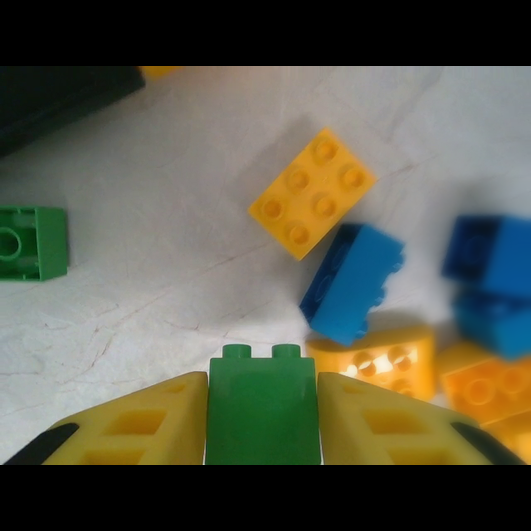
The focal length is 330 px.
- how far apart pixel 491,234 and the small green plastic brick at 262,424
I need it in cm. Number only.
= 12.4
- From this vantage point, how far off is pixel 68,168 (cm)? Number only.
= 15.1
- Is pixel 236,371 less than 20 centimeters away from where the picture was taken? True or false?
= true
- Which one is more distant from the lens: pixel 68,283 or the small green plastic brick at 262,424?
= pixel 68,283
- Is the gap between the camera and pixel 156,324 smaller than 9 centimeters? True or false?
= false
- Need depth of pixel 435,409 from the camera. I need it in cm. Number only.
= 6.7
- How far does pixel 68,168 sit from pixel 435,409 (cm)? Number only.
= 17.0
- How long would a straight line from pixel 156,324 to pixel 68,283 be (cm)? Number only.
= 4.7
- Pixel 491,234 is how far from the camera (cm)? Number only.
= 13.8
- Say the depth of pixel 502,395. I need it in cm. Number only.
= 15.2
